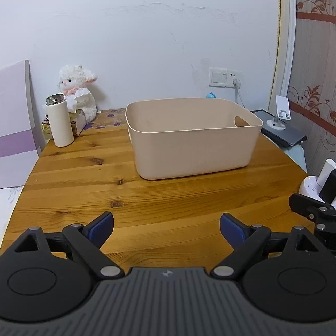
The nearer to the camera, of the white flask @ [60, 121] and the plush lamb @ [78, 90], is the white flask.
The wooden table @ [89, 181] appears at a camera distance of 40.6 cm.
The estimated depth of the phone stand @ [283, 109] from the camera is 71.8 cm.
Comparing how far the tissue box @ [79, 121] and the point at [138, 214] are from the camera, the nearer is the point at [138, 214].
The distance between the lens and the point at [283, 22] is 65.2 cm.
Depth comparison of the beige plastic bin @ [193, 152] and the point at [82, 57]: the farther is the point at [82, 57].
The point at [49, 228] lies at roughly 29.3 cm from the camera.
